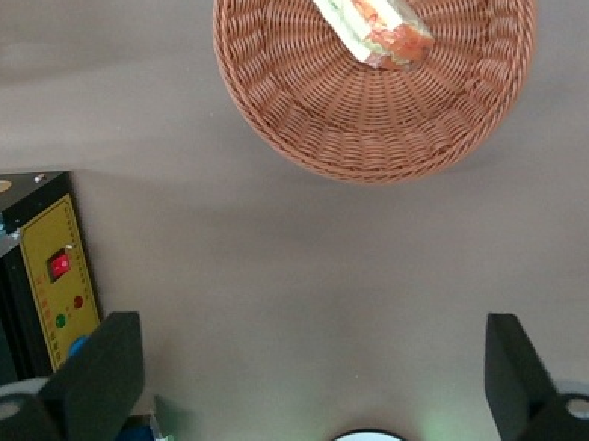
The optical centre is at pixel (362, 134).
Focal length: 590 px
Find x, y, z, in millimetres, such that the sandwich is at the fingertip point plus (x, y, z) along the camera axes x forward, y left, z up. 310, -13, 158
